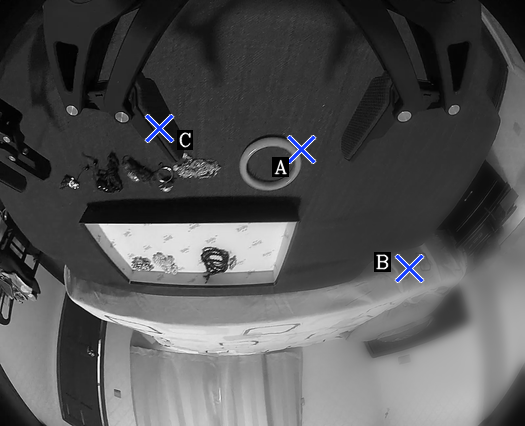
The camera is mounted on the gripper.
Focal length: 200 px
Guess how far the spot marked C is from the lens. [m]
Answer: 0.079 m
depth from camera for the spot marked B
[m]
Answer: 0.707 m
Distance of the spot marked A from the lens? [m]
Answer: 0.216 m
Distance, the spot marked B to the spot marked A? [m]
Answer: 0.847 m
